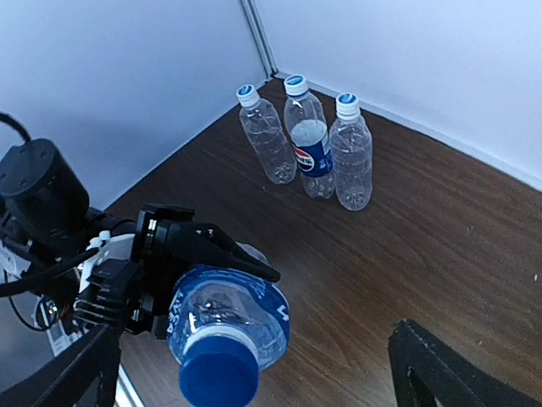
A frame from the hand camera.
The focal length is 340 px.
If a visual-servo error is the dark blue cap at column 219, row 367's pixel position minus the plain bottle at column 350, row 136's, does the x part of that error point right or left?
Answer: left
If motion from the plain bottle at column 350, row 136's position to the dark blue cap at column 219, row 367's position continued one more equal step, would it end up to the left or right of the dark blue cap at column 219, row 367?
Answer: left
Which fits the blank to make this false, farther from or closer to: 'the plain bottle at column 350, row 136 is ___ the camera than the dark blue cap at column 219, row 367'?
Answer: closer to
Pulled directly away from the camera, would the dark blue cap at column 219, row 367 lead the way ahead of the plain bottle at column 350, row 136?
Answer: no
